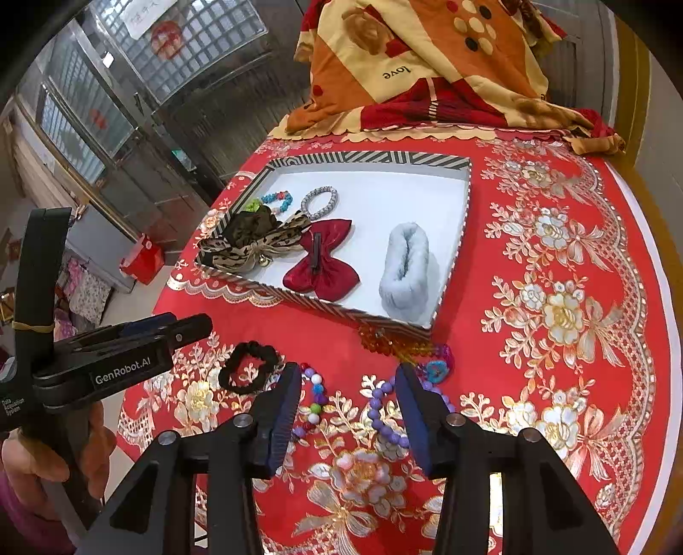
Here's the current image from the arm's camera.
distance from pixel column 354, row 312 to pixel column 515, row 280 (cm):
16.1
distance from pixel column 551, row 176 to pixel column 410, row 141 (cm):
23.6
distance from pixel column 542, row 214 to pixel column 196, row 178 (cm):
139.5
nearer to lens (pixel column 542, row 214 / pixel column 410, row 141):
pixel column 542, row 214
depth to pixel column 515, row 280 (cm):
21.6
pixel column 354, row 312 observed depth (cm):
21.6
